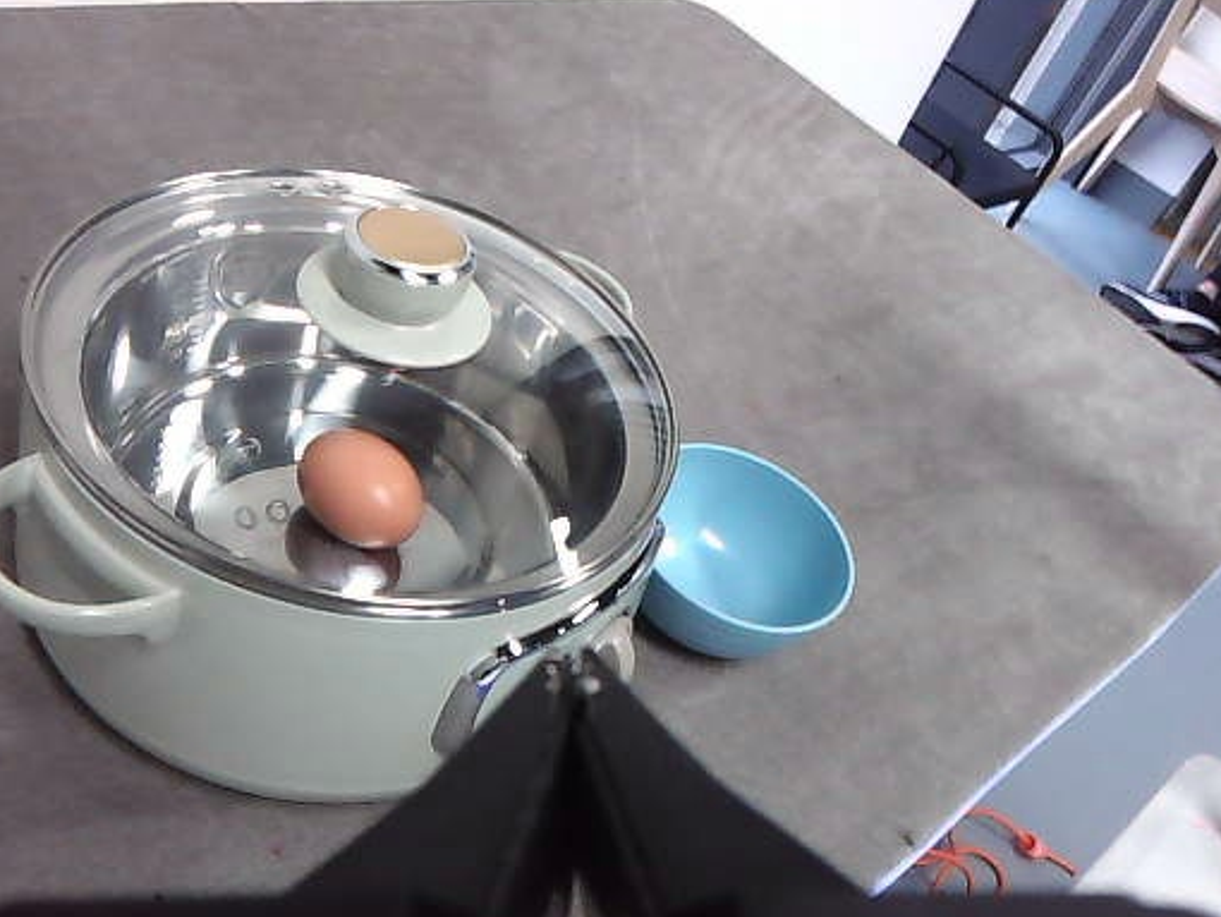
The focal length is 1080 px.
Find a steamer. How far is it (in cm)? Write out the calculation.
Location: (243, 688)
Endpoints: (26, 400), (646, 582)
Span in the image = √((646 − 26)² + (582 − 400)²) = 646 px
True span ≈ 21.6 cm
Distance = focal length × true span ÷ span in the image = 1080 × 21.6 ÷ 646 = 36.1 cm
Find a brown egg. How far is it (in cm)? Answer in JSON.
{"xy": [360, 489], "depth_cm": 43.2}
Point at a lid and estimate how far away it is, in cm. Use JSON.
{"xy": [578, 405], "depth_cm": 47.2}
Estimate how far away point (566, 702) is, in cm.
11.3
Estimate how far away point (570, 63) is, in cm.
98.2
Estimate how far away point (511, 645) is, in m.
0.361
